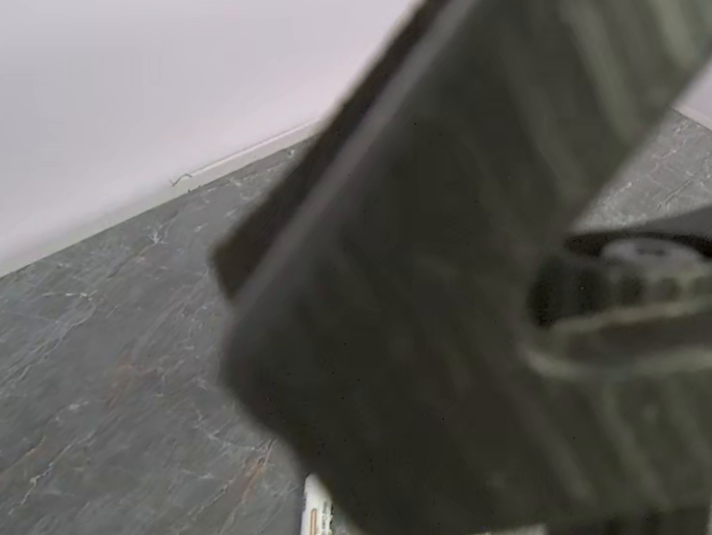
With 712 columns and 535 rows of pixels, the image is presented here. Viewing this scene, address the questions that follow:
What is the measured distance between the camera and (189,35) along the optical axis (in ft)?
1.685

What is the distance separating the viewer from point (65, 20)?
1.548ft

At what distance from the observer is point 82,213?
20.33 inches

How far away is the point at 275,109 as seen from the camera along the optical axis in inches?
22.54

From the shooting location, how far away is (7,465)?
0.386 m

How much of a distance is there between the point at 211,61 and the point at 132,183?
95mm

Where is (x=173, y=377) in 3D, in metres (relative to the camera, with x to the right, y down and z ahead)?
(-0.092, 0.058, 0.414)

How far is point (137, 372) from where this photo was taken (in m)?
0.418

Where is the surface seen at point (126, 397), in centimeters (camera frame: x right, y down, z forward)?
(-11.3, 6.6, 40.8)

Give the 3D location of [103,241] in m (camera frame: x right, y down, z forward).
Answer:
(-0.147, -0.013, 0.499)

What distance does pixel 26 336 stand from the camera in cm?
44.6

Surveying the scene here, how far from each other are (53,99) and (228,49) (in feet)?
0.364

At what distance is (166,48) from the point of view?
51.0cm

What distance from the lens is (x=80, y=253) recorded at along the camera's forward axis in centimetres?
49.2
